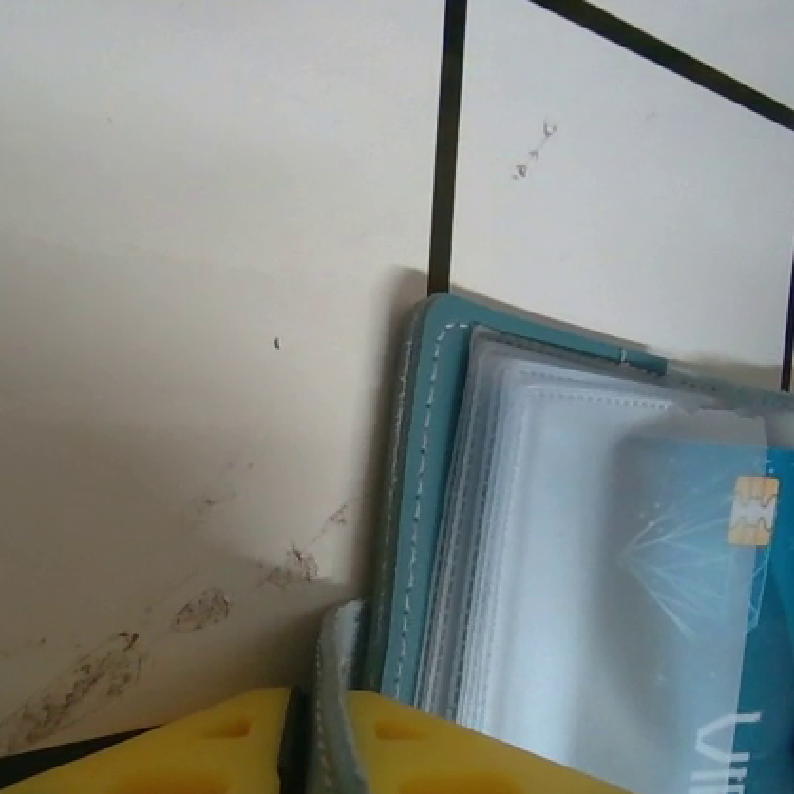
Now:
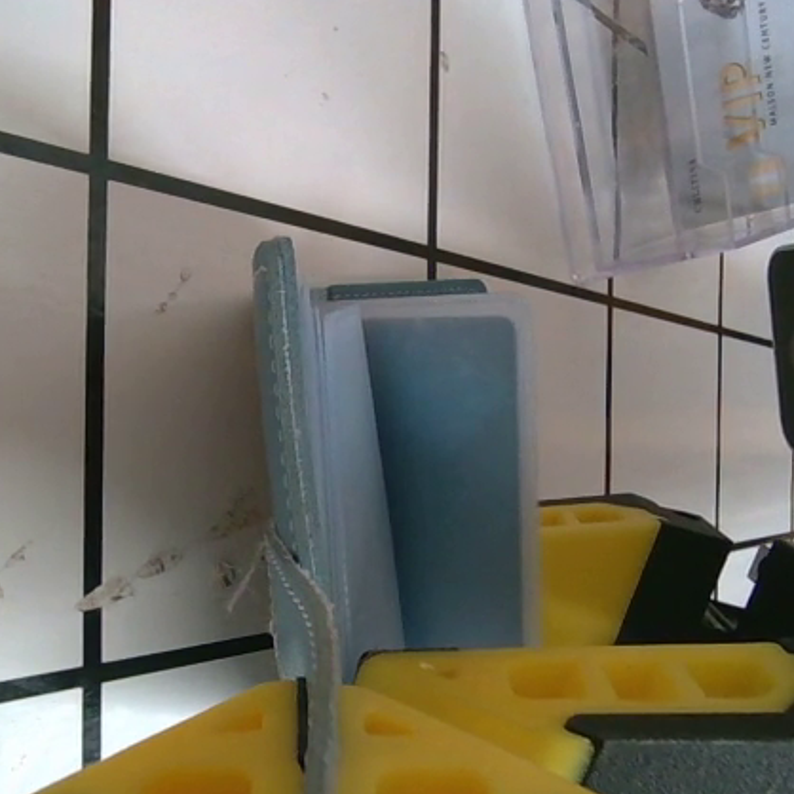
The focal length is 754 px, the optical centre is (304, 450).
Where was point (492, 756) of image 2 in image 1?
on the gripper
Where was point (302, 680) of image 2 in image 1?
on the gripper
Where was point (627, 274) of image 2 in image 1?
out of view
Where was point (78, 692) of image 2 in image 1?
hidden
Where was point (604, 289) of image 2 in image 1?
out of view
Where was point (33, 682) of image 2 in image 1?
hidden
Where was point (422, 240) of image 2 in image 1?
out of view
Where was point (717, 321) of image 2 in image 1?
out of view
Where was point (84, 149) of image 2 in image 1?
out of view
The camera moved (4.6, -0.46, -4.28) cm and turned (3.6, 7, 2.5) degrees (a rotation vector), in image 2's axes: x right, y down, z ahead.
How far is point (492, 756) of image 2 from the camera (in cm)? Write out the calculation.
Match in image 1: it moves with the camera, so can't triangulate
Estimated depth: about 7.1 cm
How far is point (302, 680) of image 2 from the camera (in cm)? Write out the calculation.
Match in image 1: it moves with the camera, so can't triangulate
Estimated depth: about 9.2 cm
